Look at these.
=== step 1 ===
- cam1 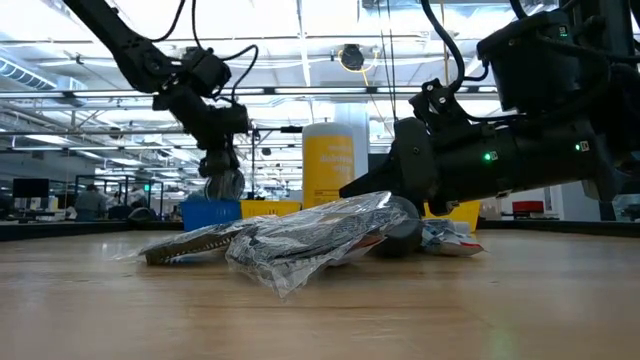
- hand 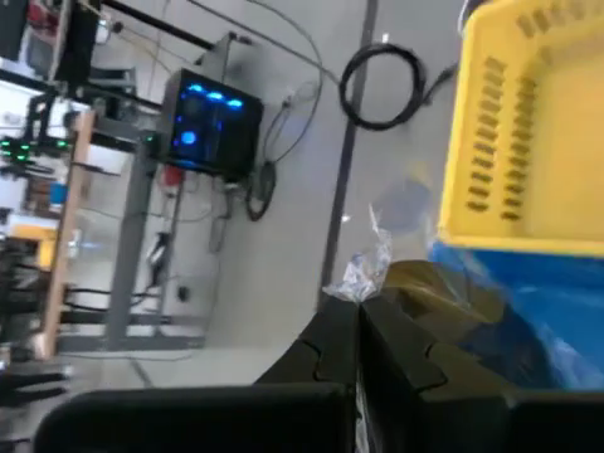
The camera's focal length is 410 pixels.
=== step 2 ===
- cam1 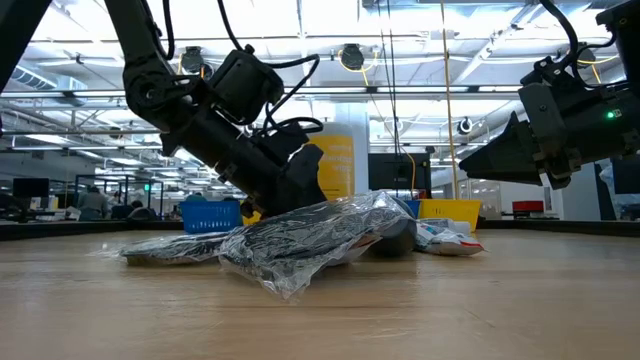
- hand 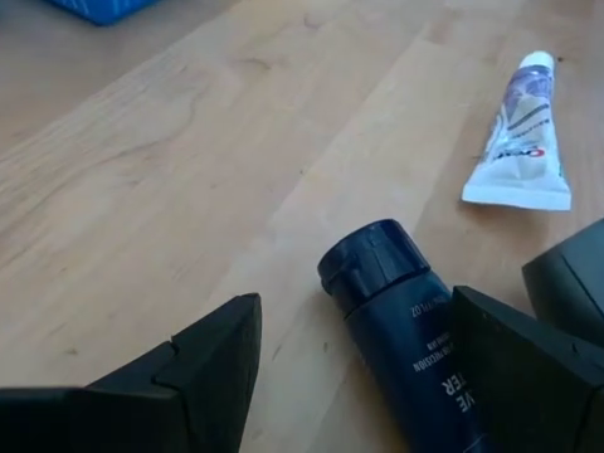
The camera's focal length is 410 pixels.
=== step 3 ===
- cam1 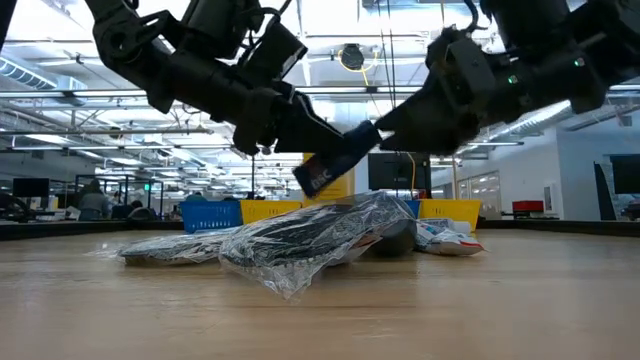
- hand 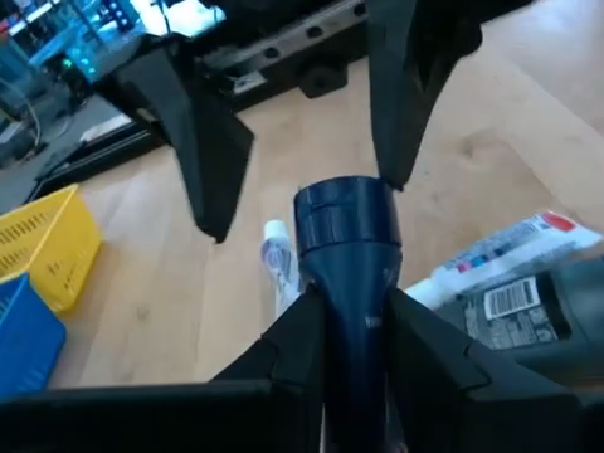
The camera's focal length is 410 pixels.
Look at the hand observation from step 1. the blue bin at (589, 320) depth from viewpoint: 0.169 m
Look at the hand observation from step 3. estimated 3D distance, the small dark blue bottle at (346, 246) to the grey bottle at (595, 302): 0.111 m
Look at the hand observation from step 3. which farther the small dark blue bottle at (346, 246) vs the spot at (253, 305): The spot at (253, 305)
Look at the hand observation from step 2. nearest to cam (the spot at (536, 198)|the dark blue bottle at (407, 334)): The dark blue bottle at (407, 334)
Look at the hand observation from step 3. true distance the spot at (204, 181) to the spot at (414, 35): 0.084 m
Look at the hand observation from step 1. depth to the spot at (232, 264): 2.313 m
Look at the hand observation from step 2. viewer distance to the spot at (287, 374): 0.113 m
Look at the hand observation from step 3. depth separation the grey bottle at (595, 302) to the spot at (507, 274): 0.040 m
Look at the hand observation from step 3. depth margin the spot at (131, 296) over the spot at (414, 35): 0.208 m
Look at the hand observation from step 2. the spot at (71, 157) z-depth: 0.145 m
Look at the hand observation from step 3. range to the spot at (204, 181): 0.147 m
